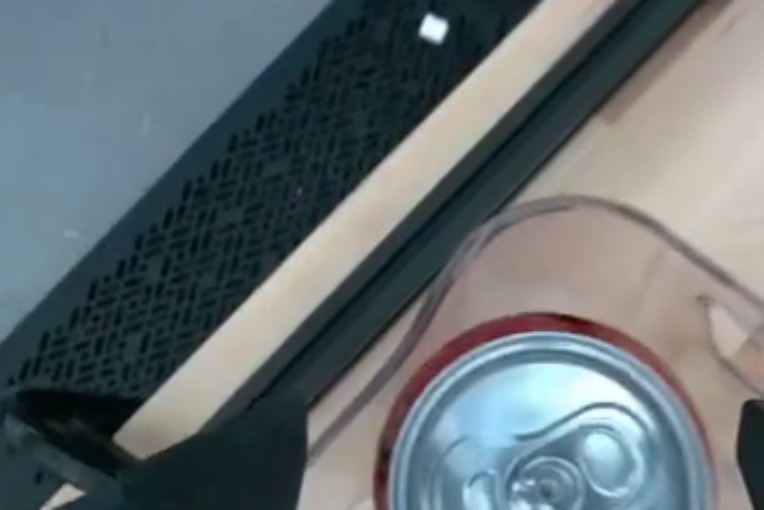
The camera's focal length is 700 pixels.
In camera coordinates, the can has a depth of 4 inches.
